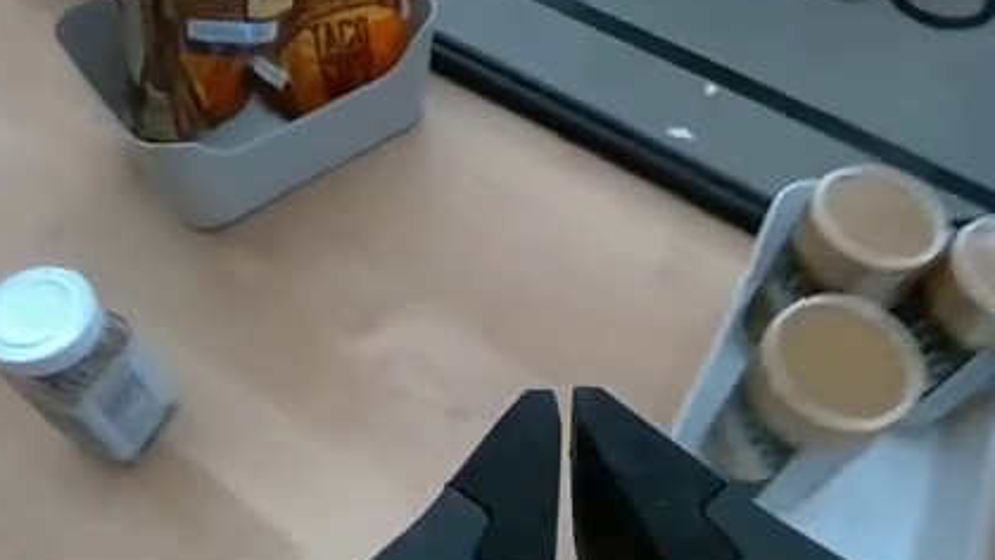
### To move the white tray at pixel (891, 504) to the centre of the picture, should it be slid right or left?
left

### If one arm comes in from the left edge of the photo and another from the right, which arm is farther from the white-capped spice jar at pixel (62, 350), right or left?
right

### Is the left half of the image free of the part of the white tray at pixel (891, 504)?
yes

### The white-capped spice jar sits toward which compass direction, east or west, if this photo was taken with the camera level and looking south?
east

